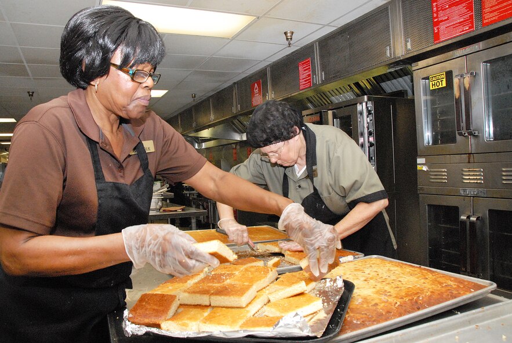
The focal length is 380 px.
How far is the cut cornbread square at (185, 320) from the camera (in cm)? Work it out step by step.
Edges: (160, 328), (211, 308)
True span ≈ 15.9 cm
Apparent span = √((211 - 160)² + (328 - 308)²) = 55 px
Depth = focal length × true span / apparent span = 380 × 15.9 / 55 = 109.9 cm
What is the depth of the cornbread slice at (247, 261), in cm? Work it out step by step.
Edges: (232, 263), (263, 262)
True span ≈ 14.6 cm
Apparent span = √((263 - 232)² + (263 - 262)²) = 31 px
Depth = focal length × true span / apparent span = 380 × 14.6 / 31 = 179.0 cm
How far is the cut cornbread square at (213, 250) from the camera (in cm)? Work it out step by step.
Edges: (201, 242), (232, 262)
True span ≈ 11.7 cm
Apparent span = √((232 - 201)² + (262 - 242)²) = 37 px
Depth = focal length × true span / apparent span = 380 × 11.7 / 37 = 120.2 cm
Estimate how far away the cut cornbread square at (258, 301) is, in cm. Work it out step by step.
Edges: (247, 310), (266, 291)
True span ≈ 8.8 cm
Apparent span = √((266 - 247)² + (310 - 291)²) = 27 px
Depth = focal length × true span / apparent span = 380 × 8.8 / 27 = 123.9 cm
